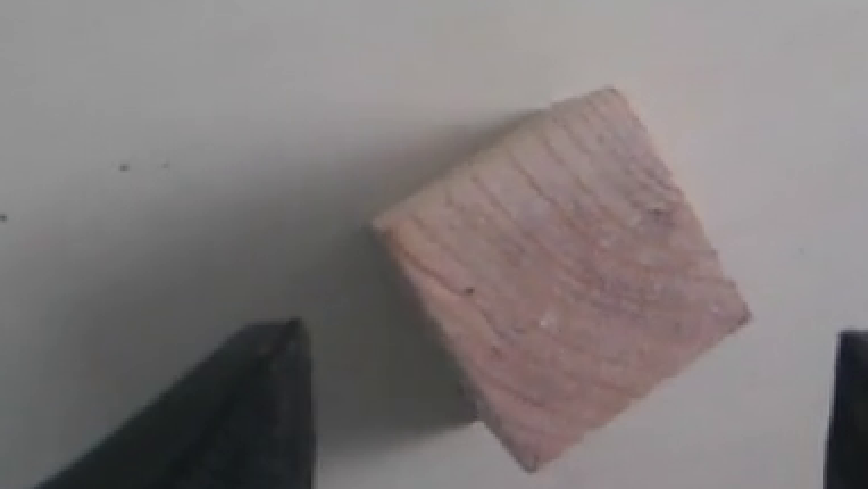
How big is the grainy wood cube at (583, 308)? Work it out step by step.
Physical size ≈ 4.0 cm
Endpoints: (489, 150), (637, 397)
Apparent size = sqrt((637 - 489)^2 + (397 - 150)^2) = 288 px
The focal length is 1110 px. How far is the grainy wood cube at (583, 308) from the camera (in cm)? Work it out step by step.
Depth = focal length * physical size / apparent size = 1110 * 4.0 / 288 = 15.4 cm
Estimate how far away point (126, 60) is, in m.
0.179
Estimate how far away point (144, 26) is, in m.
0.180
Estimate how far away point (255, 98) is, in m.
0.183
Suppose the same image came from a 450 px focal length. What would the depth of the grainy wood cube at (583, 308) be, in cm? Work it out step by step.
Depth = focal length * physical size / apparent size = 450 * 4.0 / 288 = 6.2 cm
